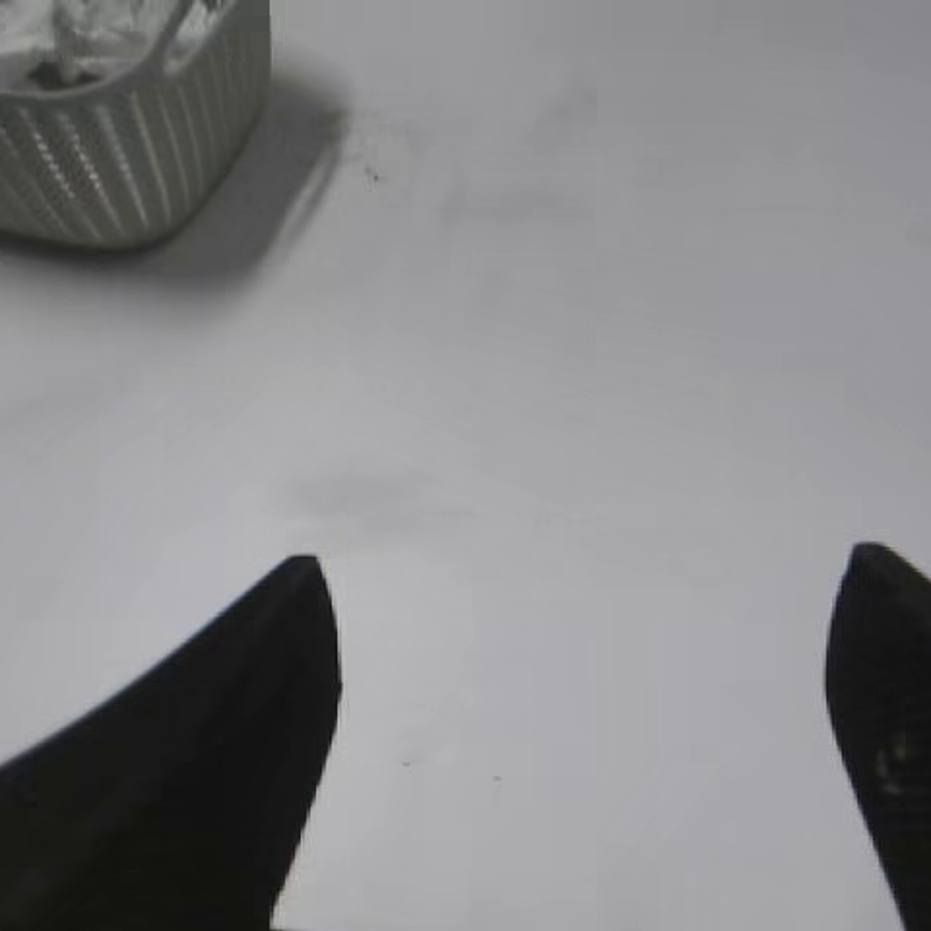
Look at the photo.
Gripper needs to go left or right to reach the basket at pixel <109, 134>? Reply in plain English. The lateral correction needed for the basket at pixel <109, 134> is to the left.
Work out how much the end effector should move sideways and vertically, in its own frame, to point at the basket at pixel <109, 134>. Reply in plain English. The sideways and vertical offset from the gripper's axis to the basket at pixel <109, 134> is 16.4 cm left and 2.8 cm up.
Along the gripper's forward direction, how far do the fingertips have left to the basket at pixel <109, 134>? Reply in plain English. Projected onto the approach axis, the distance from the fingertips to the basket at pixel <109, 134> comes to 25.5 cm.
